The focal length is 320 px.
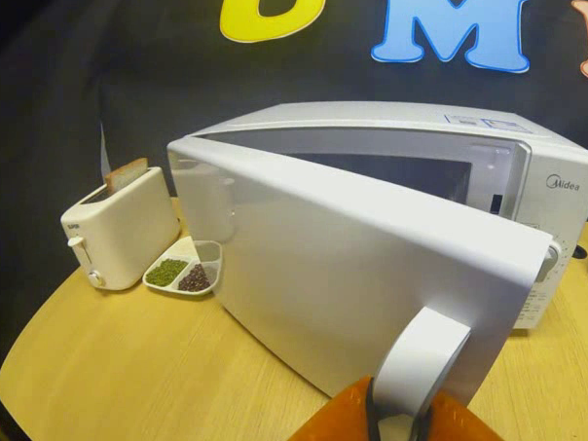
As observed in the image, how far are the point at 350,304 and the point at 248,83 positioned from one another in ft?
2.311

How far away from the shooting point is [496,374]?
9.40 inches

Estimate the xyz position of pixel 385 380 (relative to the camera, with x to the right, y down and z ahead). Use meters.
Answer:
(0.030, 0.067, 0.100)

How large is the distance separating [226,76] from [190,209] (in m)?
0.557

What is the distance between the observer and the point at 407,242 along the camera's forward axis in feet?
0.354

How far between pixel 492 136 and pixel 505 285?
0.612 ft

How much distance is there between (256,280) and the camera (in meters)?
0.241

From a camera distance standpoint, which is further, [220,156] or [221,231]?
[221,231]

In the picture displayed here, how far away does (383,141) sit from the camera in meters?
0.246

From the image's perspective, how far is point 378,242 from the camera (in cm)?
11.9

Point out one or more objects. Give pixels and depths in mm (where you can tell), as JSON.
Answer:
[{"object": "desk", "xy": [137, 405]}, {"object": "toaster", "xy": [119, 226]}, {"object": "door handle", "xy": [418, 361], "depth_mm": 96}, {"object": "tray", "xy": [189, 273], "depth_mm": 507}, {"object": "microwave", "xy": [536, 189], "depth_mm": 194}]

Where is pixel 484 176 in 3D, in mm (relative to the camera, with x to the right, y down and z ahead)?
(155, -47, 231)

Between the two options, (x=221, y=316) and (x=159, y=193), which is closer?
(x=221, y=316)

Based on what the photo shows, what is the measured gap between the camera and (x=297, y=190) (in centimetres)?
15.1

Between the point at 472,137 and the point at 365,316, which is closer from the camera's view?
the point at 365,316

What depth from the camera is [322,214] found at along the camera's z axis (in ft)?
0.459

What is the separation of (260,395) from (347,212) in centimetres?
26.4

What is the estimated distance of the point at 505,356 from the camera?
0.256m
